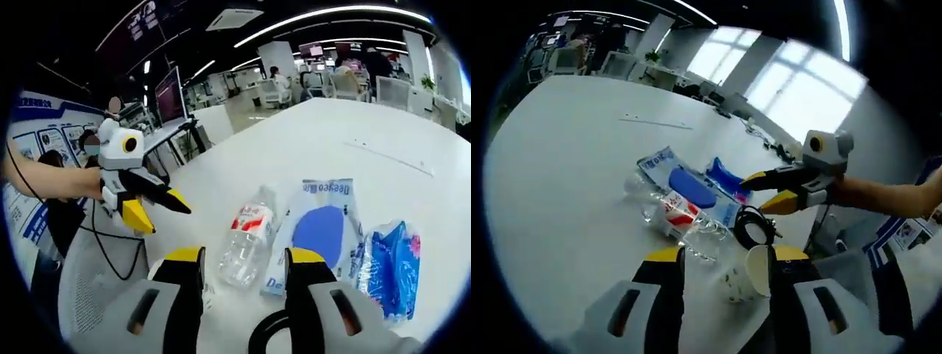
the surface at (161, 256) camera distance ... 25.8 cm.
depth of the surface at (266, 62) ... 435.1 cm.
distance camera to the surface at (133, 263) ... 23.4 cm.
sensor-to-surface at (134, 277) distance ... 20.8 cm.
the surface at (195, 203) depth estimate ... 36.9 cm.
